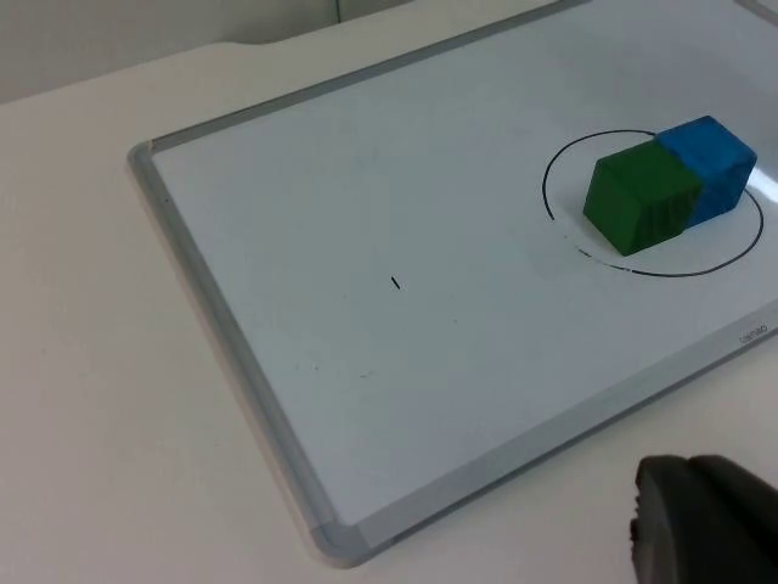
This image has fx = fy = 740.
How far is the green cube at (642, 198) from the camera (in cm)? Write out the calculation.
Real span: about 7.6 cm
Edges: (602, 158), (678, 234)
Span in the image = sqrt((678 - 602)^2 + (234 - 158)^2) = 107 px
Depth = focal length * real span / span in the image = 740 * 7.6 / 107 = 52.6 cm
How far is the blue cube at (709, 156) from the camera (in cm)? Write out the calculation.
Real span: about 6.7 cm
Edges: (696, 120), (729, 209)
Span in the image = sqrt((729 - 696)^2 + (209 - 120)^2) = 95 px
Depth = focal length * real span / span in the image = 740 * 6.7 / 95 = 52.2 cm
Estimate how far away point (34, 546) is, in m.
0.400
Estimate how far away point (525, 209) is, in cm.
55.0
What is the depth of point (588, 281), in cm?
50.3
